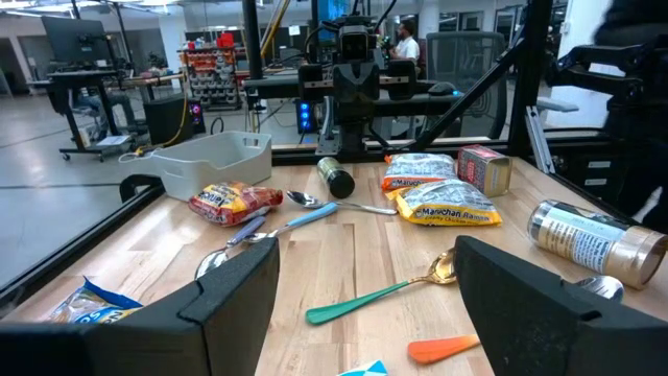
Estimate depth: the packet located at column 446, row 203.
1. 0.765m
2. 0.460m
2
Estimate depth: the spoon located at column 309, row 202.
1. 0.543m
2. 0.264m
1
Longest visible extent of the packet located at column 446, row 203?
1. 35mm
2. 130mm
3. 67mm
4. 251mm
2
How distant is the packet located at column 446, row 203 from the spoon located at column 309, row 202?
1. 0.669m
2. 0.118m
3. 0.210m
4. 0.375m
3
